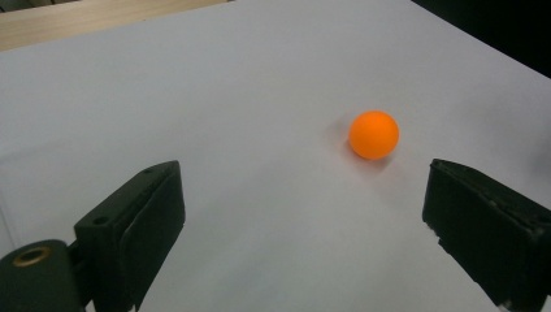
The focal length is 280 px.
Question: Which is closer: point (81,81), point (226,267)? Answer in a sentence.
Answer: In this photo, of point (81,81) and point (226,267), the one closer to the camera is point (226,267).

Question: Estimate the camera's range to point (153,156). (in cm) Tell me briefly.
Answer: Measured from the camera, point (153,156) is 20.9 cm away.

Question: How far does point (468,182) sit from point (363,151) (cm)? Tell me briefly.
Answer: The distance separating point (363,151) and point (468,182) is roughly 16.5 cm.

